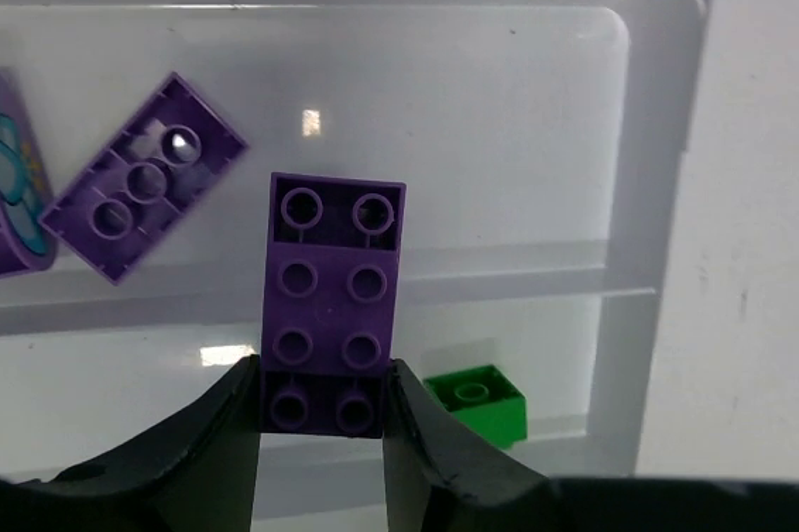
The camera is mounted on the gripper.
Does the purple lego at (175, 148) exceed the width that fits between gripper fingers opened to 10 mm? Yep
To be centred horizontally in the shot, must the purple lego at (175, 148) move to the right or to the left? Right
